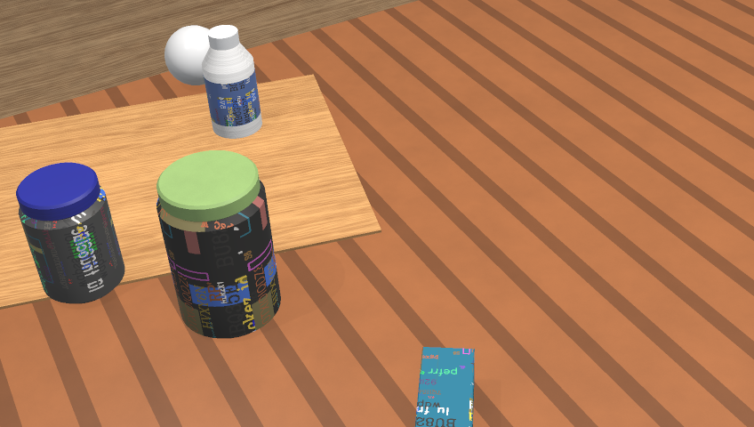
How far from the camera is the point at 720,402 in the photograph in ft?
2.384

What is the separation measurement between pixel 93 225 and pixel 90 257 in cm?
2.9

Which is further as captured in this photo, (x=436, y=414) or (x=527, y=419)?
(x=527, y=419)

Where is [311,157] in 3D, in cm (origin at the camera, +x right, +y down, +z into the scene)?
(-6.6, -5.7, 100.5)

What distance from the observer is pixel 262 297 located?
31.18 inches

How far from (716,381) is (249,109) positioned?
20.94 inches

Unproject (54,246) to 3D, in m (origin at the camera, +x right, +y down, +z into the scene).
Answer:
(-0.259, 0.027, 0.799)

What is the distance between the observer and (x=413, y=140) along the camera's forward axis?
102.5cm

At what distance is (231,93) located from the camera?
1.008m

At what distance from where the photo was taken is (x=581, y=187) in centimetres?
94.6

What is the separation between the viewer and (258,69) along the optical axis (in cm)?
116.2

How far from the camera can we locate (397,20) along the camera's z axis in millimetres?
1245

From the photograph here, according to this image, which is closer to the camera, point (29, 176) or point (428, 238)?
point (29, 176)

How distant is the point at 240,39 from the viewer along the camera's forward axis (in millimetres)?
2868

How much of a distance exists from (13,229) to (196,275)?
27.0cm

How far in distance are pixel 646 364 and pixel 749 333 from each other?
9.2 cm

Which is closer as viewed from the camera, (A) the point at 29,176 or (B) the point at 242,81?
(A) the point at 29,176
